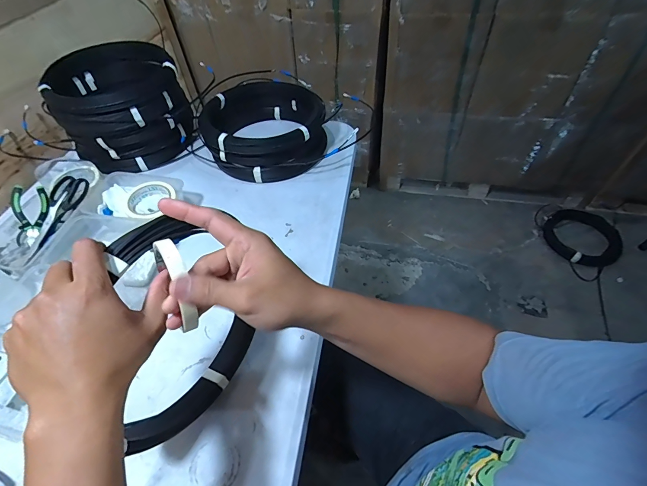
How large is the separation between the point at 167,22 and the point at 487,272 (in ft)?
5.423

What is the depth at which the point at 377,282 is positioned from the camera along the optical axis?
1.389 meters

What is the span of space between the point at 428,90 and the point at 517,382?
1178mm

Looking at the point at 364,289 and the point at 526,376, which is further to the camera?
the point at 364,289

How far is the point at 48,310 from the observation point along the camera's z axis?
0.245m

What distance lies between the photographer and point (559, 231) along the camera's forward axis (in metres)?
1.426

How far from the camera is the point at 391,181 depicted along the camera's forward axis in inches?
67.56

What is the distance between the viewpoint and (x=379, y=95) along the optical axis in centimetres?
136.1

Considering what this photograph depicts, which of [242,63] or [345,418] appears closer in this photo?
[345,418]

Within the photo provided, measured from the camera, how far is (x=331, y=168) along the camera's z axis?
0.783 meters

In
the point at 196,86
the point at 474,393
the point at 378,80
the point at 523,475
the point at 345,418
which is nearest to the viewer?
the point at 523,475

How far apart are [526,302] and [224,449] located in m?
1.247

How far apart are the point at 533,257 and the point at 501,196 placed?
1.232 ft

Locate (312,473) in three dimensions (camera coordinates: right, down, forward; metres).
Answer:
(-0.034, 0.684, 0.970)

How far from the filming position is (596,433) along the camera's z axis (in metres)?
0.208

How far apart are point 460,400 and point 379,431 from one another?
288mm

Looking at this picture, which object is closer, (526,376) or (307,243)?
(526,376)

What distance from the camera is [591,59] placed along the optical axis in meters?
1.067

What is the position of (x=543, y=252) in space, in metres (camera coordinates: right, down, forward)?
(0.934, 0.041, 1.387)

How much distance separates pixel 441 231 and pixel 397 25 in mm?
856

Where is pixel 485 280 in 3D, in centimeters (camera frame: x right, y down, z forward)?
(66.8, 15.2, 134.3)

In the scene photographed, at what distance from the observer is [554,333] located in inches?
46.91

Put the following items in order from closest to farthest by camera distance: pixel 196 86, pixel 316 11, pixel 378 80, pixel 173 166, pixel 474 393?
pixel 474 393 → pixel 173 166 → pixel 316 11 → pixel 378 80 → pixel 196 86
